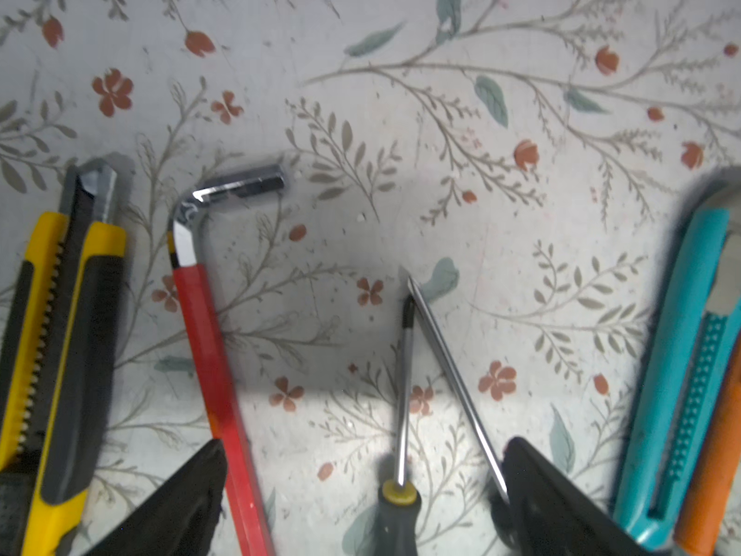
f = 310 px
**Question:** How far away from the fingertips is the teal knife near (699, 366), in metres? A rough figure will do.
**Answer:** 0.15 metres.

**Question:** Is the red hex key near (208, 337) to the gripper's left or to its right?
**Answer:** Left.

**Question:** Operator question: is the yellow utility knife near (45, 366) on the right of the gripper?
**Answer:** Nope.

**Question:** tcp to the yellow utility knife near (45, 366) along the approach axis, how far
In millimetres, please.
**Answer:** 33 millimetres.

